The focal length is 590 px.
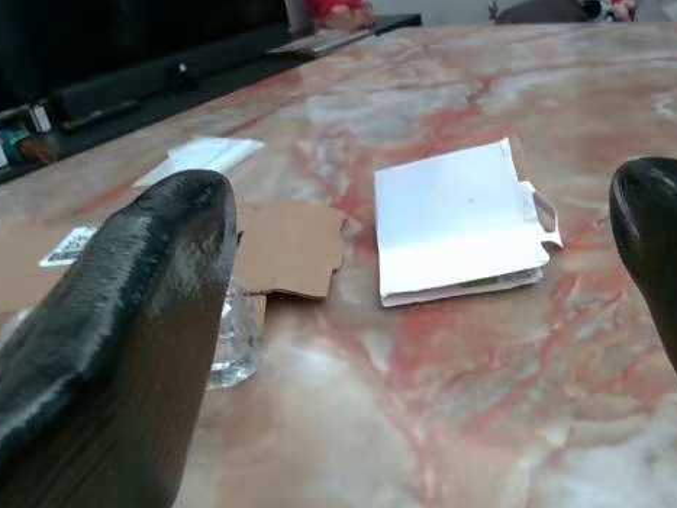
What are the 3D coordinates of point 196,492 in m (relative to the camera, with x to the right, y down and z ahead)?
(-0.054, 0.090, 0.230)

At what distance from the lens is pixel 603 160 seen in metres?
0.410

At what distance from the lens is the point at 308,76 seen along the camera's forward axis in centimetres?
80.4

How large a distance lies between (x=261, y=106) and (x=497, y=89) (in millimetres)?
279

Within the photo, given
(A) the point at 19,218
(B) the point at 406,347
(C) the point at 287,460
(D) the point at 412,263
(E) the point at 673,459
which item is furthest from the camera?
(A) the point at 19,218

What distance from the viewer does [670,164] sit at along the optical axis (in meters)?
0.085

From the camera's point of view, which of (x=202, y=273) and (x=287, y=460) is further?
(x=287, y=460)

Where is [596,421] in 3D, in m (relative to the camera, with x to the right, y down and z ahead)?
(0.098, 0.064, 0.222)

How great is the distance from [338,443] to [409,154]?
299 millimetres

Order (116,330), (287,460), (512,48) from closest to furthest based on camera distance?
(116,330) → (287,460) → (512,48)

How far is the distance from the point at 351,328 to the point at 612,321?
0.124 metres

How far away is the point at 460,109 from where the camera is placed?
1.851ft

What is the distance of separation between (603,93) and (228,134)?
0.381 metres

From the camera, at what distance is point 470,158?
1.135 feet

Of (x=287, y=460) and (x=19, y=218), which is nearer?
(x=287, y=460)

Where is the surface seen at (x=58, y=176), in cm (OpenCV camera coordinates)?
(-28.5, -8.0, 61.0)

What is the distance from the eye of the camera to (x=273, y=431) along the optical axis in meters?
0.249

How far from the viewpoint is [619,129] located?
454 millimetres

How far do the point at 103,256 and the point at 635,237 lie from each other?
0.077m

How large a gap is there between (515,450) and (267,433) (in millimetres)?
100

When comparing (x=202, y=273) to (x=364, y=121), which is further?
(x=364, y=121)

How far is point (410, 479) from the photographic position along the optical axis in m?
0.217

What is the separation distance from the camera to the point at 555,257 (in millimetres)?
317
